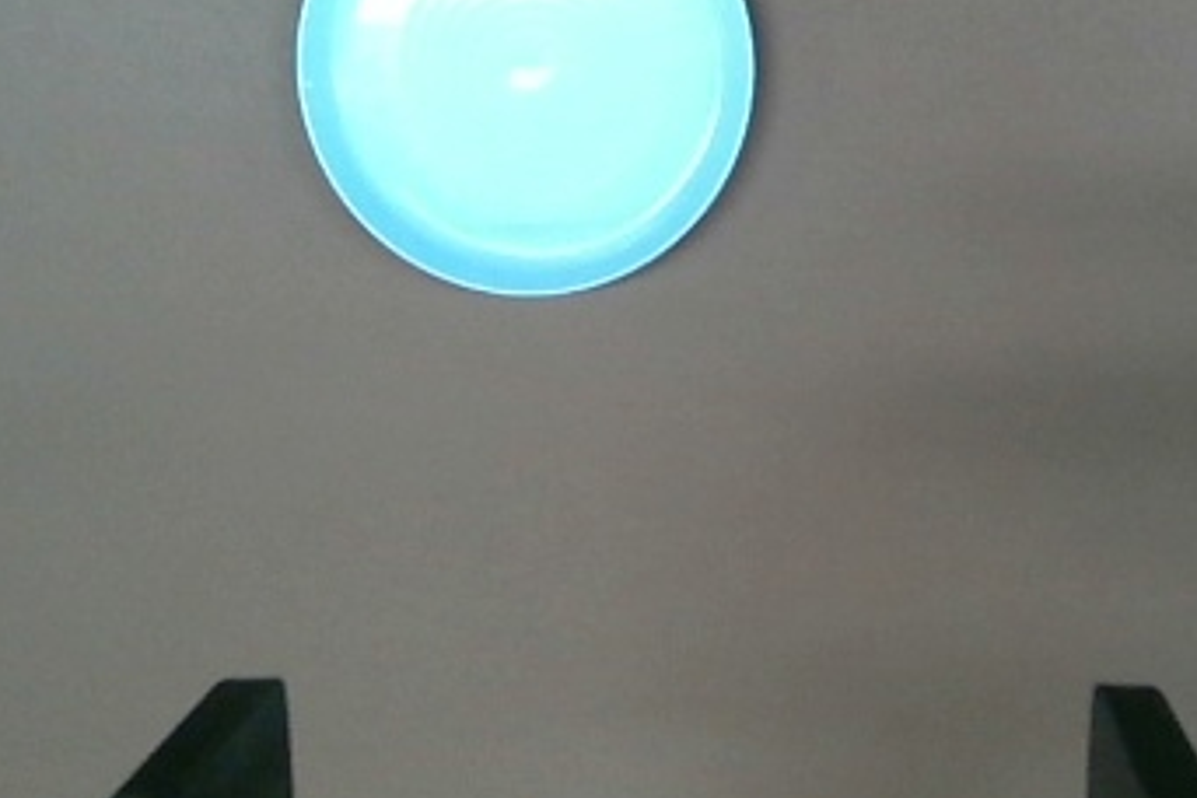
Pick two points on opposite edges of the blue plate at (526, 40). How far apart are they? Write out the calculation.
Physical size ~ 18.5 cm
Opposite edges: (299, 66), (754, 66)
Size in pixels = 754 - 299 = 455 px
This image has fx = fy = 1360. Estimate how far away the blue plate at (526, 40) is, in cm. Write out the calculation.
Depth = focal length * physical size / size in pixels = 1360 * 18.5 / 455 = 55.3 cm
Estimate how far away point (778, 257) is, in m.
0.575
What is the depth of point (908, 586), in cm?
59.4
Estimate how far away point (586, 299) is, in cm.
57.8
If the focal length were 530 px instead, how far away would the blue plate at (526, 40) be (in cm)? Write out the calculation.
Depth = focal length * physical size / size in pixels = 530 * 18.5 / 455 = 21.5 cm
